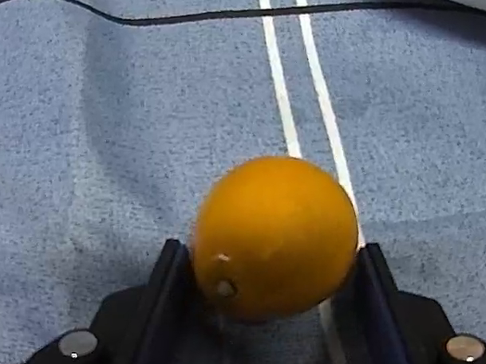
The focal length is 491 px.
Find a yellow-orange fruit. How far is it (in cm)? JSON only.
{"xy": [276, 238], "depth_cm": 9.5}
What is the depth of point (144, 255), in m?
0.120
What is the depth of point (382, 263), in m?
0.104
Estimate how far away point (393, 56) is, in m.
0.171
